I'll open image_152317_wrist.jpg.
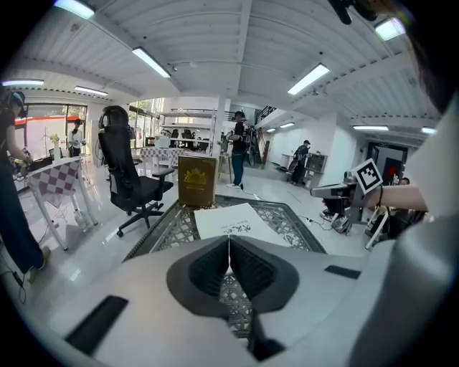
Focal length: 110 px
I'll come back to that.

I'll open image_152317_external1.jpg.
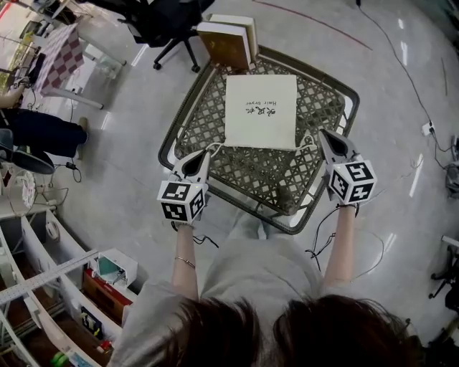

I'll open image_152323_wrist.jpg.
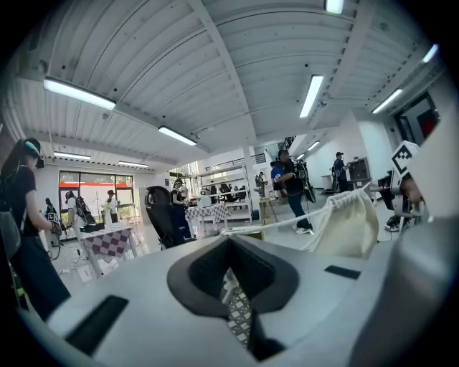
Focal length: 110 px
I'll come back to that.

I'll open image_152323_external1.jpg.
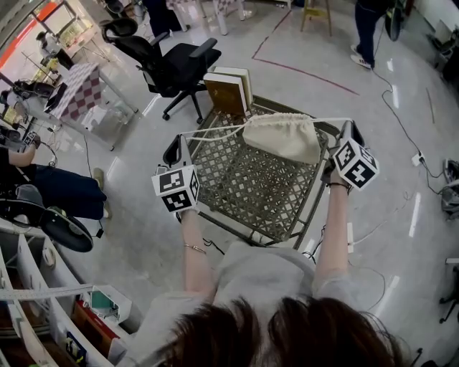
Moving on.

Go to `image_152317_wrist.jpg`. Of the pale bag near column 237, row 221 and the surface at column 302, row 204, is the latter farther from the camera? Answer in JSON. {"value": true}
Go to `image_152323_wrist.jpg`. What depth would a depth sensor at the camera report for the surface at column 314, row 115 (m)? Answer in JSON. {"value_m": 2.51}
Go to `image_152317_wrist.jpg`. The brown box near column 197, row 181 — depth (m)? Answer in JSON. {"value_m": 0.45}
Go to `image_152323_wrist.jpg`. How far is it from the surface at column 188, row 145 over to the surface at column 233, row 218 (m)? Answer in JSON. {"value_m": 2.99}
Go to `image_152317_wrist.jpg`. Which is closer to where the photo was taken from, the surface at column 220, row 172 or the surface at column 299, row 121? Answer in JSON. {"value": "surface at column 220, row 172"}
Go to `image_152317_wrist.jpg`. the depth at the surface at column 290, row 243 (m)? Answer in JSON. {"value_m": 0.34}
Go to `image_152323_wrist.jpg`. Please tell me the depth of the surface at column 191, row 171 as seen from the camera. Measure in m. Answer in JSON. {"value_m": 5.00}
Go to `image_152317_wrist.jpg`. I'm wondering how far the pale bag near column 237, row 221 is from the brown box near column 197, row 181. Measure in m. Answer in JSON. {"value_m": 0.23}
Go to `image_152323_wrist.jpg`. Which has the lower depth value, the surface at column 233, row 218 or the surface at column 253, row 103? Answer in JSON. {"value": "surface at column 253, row 103"}
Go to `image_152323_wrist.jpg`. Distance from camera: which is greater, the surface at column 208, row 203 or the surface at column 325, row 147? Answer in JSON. {"value": "surface at column 325, row 147"}
